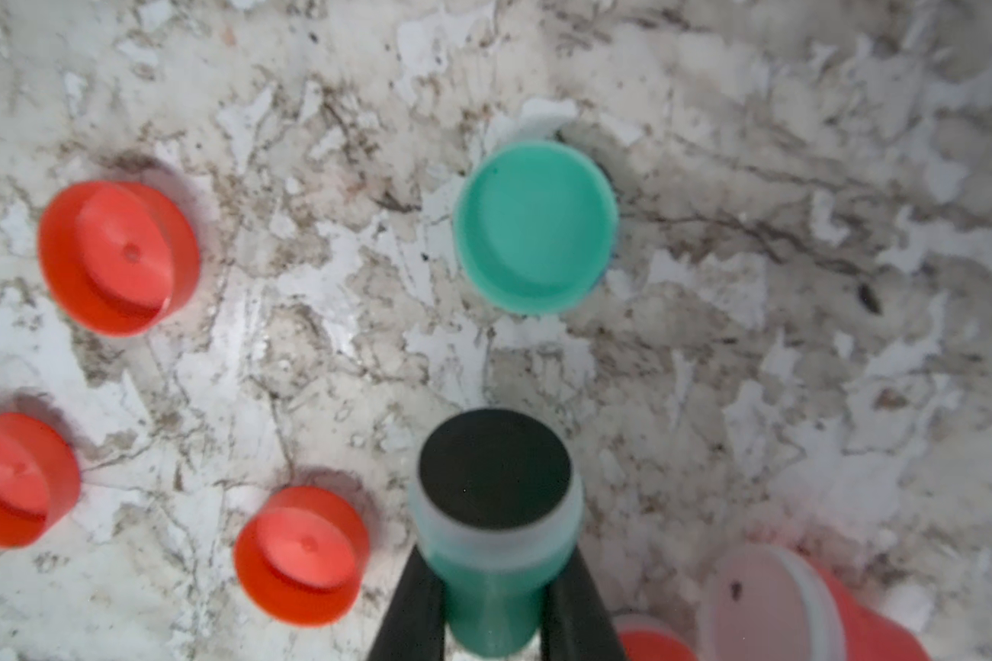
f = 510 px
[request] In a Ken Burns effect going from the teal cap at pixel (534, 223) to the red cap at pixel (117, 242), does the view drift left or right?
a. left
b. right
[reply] a
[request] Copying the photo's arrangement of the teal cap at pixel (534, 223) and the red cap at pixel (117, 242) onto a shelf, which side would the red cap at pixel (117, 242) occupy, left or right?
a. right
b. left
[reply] b
